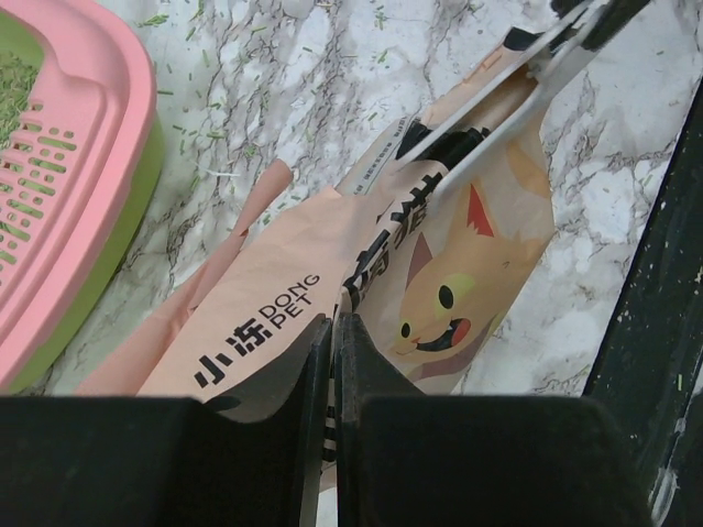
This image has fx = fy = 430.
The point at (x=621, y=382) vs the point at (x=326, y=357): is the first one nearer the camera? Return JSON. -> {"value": false}
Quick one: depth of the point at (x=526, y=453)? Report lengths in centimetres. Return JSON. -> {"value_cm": 3}
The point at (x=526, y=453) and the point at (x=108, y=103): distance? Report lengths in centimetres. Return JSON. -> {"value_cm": 27}
